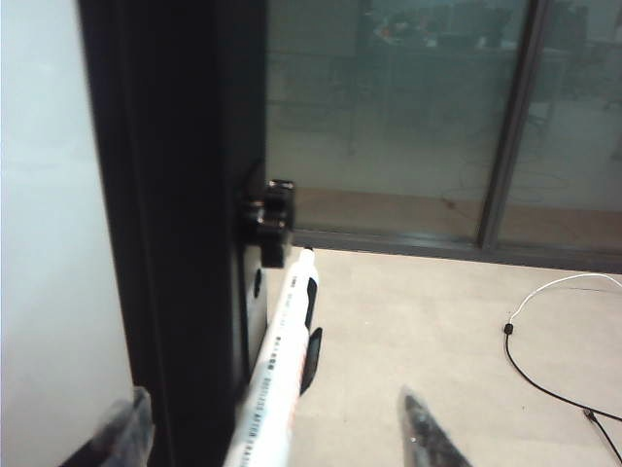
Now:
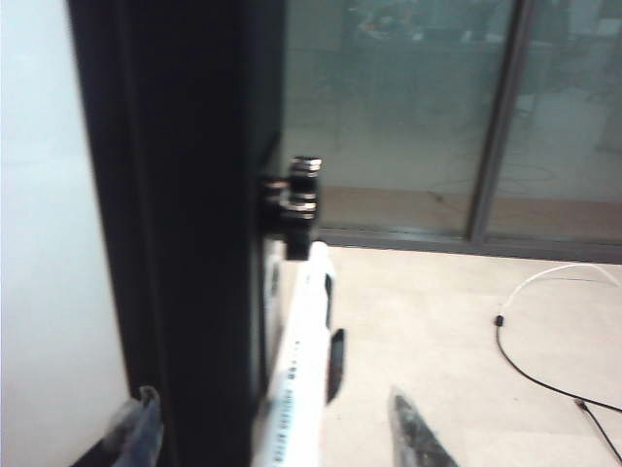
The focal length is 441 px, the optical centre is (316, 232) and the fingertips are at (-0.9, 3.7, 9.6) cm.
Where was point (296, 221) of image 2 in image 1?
[271, 235]
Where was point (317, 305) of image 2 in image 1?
[299, 306]
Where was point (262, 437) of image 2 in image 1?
[241, 417]
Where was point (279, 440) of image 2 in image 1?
[255, 419]
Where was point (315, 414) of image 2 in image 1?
[289, 399]
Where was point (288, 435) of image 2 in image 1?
[263, 415]
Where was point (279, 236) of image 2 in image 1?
[258, 247]
